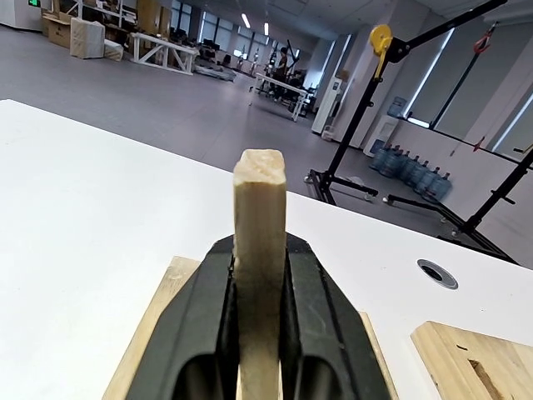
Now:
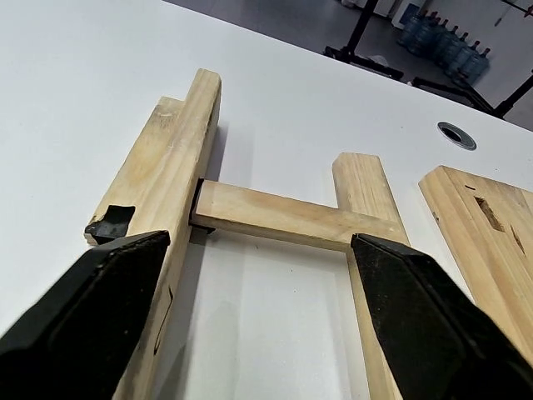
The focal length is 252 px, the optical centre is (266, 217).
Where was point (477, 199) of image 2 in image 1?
[471, 362]
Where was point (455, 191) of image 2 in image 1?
[448, 353]
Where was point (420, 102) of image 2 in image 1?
[397, 239]
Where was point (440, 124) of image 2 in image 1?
[419, 262]
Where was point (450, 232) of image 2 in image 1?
out of view
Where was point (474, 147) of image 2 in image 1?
[455, 287]
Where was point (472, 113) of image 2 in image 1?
[448, 247]
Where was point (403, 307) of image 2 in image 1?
on the gripper
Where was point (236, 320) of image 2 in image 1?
out of view
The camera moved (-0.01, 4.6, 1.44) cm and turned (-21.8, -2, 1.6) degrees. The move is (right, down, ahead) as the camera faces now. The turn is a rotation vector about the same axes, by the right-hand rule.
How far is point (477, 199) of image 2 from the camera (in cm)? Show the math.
Match in image 1: (471, 362)
Lens distortion: small
With the camera's turn undone = (471, 362) rotated by (21.8, 2, -1.6) degrees = (462, 250)
Shift in y = 250 - 199 = 51 px
Pixels from centre = 250 - 217 = 33 px
Depth = (focal length * move down - pixels from centre * move ahead) / shift = (252 * 4.6 - 33 * 1.44) / 51 = (1159.2 - 47.52) / 51 = 1111.68 / 51 = 21.8 cm
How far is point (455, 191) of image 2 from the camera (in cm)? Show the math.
Match in image 1: (448, 353)
Lens distortion: small
With the camera's turn undone = (448, 353) rotated by (21.8, 2, -1.6) degrees = (442, 243)
Shift in y = 243 - 191 = 52 px
Pixels from centre = 243 - 217 = 26 px
Depth = (focal length * move down - pixels from centre * move ahead) / shift = (252 * 4.6 - 26 * 1.44) / 52 = (1159.2 - 37.44) / 52 = 1121.76 / 52 = 21.6 cm
